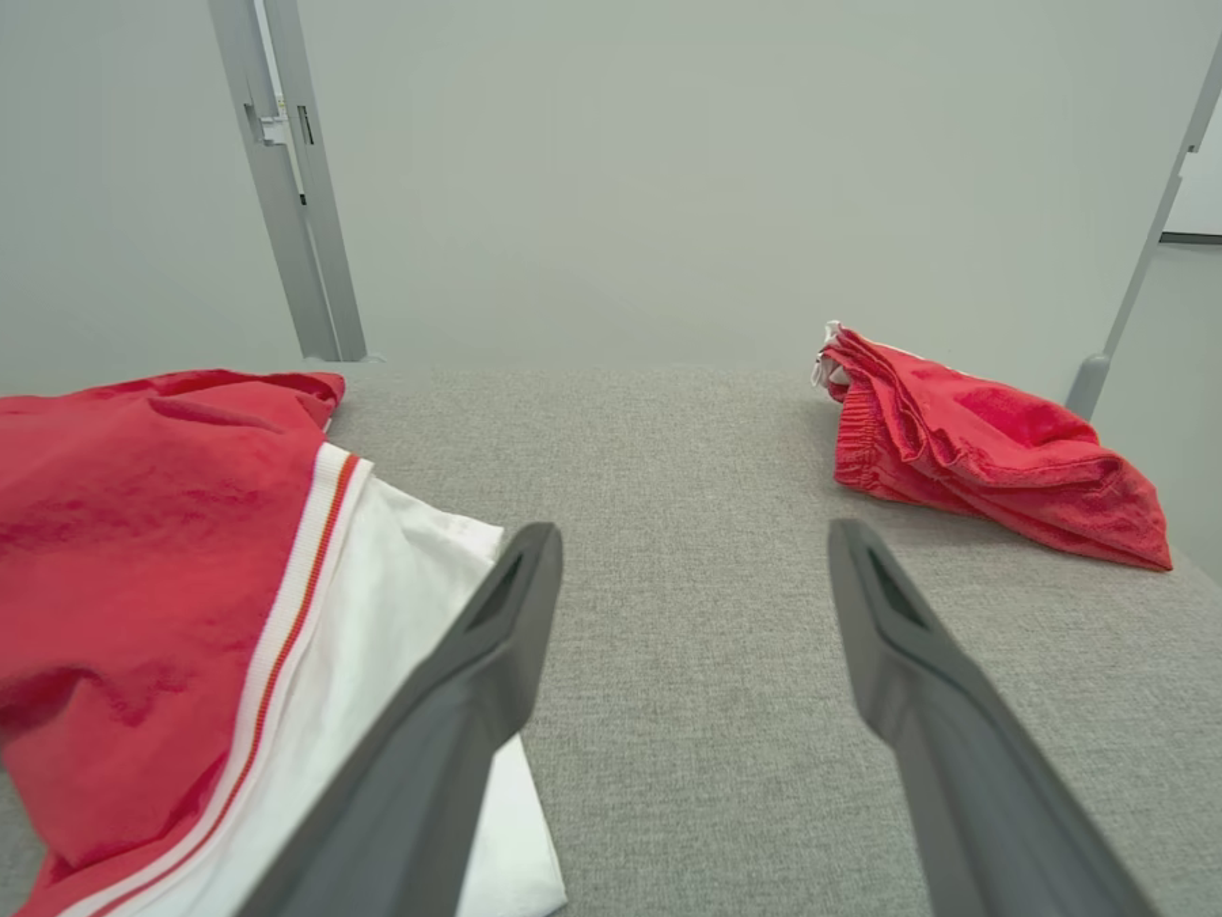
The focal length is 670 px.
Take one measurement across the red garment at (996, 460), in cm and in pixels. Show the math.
Actual span ~ 15.3 cm
Edge pixels: (843, 406), (1163, 519)
Apparent span = sqrt((1163 - 843)**2 + (519 - 406)**2) = 339 px
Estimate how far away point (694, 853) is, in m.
0.188
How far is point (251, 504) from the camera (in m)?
0.200
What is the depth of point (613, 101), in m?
0.677
